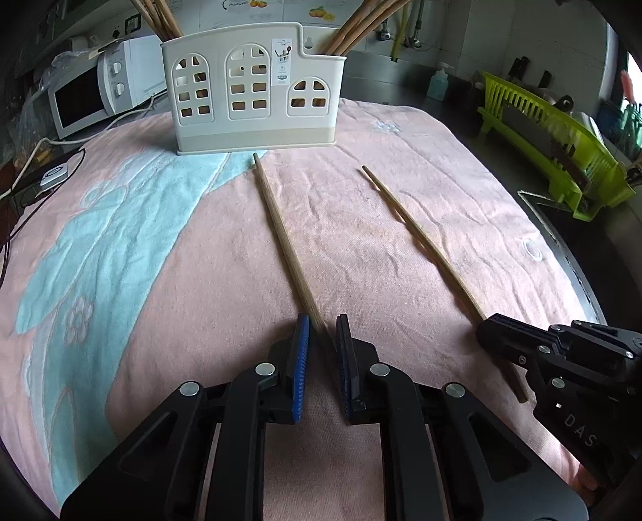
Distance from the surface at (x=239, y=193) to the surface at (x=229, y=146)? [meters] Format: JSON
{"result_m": 0.092}
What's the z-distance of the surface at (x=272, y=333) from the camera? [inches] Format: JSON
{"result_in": 4.9}
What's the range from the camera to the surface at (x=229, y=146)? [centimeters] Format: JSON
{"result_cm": 24.3}
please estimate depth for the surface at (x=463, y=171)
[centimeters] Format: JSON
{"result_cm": 26.7}
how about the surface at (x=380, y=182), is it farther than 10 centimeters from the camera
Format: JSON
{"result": true}
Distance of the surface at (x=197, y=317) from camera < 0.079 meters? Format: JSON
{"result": false}
